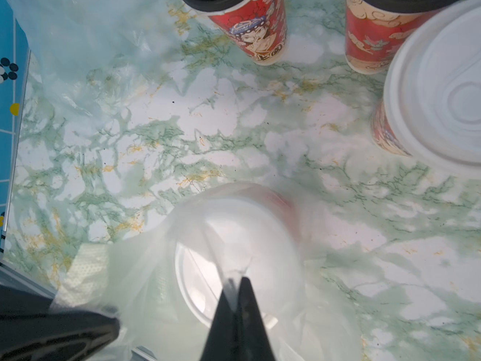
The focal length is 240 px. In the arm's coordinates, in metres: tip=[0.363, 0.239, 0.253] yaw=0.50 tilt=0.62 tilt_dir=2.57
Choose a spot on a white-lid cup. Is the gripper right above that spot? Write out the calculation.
White-lid cup: at (477, 91)
Spot straight below the gripper: (287, 210)
Error right in the image ≈ 0.110 m
Error up in the image ≈ 0.083 m
Image right, in the arm's axes = (cos(yaw), sin(yaw)) = (cos(0.50), sin(0.50)) = (0.878, 0.479)
Image up, in the arm's axes = (-sin(yaw), cos(yaw)) = (-0.479, 0.878)
Move = error right × image right + error up × image up = 0.110 × (0.878, 0.479) + 0.083 × (-0.479, 0.878) = (0.057, 0.126) m
New position = tip + move = (0.363, 0.239) + (0.057, 0.126) = (0.420, 0.365) m
Length of the move = √(0.057² + 0.126²) = 0.138 m
Lined up (within 0.02 m)? 0.138 ≥ 0.02, so no
